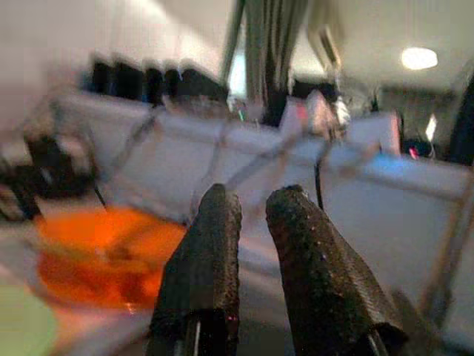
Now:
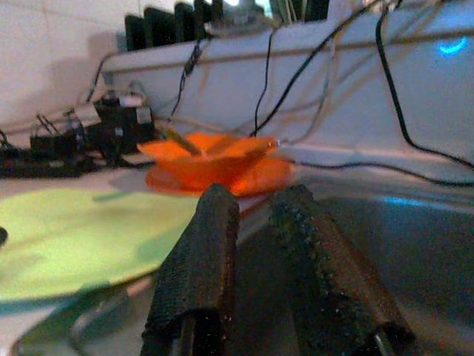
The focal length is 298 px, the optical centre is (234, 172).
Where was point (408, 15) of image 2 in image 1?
[346, 151]
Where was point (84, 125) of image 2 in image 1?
[6, 160]
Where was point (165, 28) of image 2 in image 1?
[128, 83]
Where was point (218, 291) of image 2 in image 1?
on the gripper
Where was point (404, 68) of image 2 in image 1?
[337, 196]
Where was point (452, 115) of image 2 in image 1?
[371, 251]
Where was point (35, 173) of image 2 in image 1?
out of view
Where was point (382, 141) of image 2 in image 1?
hidden
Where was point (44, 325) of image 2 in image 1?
out of view
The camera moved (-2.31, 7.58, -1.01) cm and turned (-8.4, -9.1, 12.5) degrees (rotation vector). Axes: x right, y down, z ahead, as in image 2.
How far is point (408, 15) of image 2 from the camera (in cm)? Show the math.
In image 1: (346, 151)
Lens distortion: small
Without the rotation = (346, 151) rotated by (8.4, 9.1, -12.5) degrees = (395, 71)
Disparity in y = 71 - 15 = 56 px
Pixels from centre = 71 - 172 = -101 px
Depth = (focal length * move down - pixels from centre * move ahead) / disparity = (298 * 7.58 - (-101) * (-1.01)) / 56 = (2258.84 - 102.01) / 56 = 2156.83 / 56 = 38.5 cm
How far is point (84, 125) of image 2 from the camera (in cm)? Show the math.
In image 1: (6, 160)
Lens distortion: small
Without the rotation = (6, 160) rotated by (8.4, 9.1, -12.5) degrees = (70, 160)
Disparity in y = 160 - 125 = 35 px
Pixels from centre = 160 - 172 = -12 px
Depth = (focal length * move down - pixels from centre * move ahead) / disparity = (298 * 7.58 - (-12) * (-1.01)) / 35 = (2258.84 - 12.12) / 35 = 2246.72 / 35 = 64.2 cm
